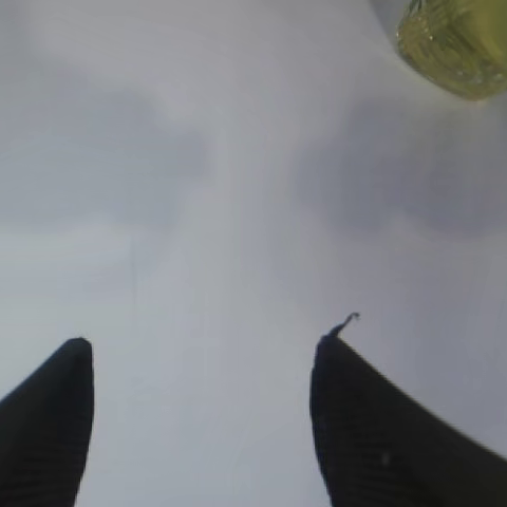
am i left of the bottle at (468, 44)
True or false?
True.
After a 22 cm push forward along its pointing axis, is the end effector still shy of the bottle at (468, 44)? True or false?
False.
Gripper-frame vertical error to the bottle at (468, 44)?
6.9 cm up.
